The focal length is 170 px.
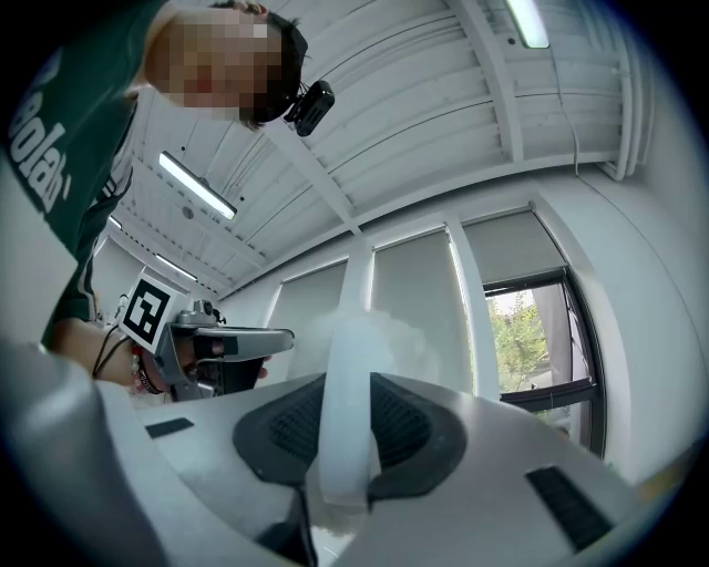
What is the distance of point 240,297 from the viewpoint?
124.88 inches

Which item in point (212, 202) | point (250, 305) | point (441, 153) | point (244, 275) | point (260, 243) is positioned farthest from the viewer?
point (244, 275)

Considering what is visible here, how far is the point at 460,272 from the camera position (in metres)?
1.023

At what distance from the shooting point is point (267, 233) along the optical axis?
2086 mm

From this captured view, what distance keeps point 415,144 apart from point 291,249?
183.2 centimetres

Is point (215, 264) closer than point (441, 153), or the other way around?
point (441, 153)

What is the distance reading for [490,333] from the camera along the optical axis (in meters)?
0.674

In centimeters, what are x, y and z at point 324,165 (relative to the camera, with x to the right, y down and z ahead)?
(-28.4, -111.3, 132.4)

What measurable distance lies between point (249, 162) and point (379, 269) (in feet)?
5.550

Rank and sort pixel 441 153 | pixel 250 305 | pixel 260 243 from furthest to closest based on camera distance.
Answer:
pixel 250 305 > pixel 260 243 > pixel 441 153

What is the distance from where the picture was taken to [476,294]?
0.809 meters

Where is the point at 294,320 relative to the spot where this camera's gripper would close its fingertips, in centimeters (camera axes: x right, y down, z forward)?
(-71.7, 34.6, 179.8)

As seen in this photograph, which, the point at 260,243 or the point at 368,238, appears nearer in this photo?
the point at 368,238

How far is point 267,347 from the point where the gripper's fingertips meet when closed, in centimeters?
10.5

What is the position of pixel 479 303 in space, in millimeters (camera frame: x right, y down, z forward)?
(665, 91, 778)

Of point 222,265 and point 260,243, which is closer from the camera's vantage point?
point 260,243

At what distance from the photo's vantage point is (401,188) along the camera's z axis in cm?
139.6

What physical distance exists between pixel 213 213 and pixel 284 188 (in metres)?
1.249

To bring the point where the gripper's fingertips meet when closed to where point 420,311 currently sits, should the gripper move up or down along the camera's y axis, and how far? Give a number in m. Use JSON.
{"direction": "down", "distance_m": 0.124}

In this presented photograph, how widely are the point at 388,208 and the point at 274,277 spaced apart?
6.805ft

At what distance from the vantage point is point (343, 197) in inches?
60.91

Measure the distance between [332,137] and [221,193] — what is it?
150.2 centimetres

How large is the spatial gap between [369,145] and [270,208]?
1.294m

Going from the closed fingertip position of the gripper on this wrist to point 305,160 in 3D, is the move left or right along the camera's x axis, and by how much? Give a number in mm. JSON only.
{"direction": "left", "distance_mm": 421}

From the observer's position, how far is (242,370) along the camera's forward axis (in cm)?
16.0

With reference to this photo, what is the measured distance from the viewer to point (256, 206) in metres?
1.729

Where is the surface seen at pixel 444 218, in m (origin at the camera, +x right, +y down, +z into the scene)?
(0.748, -0.572, 1.246)
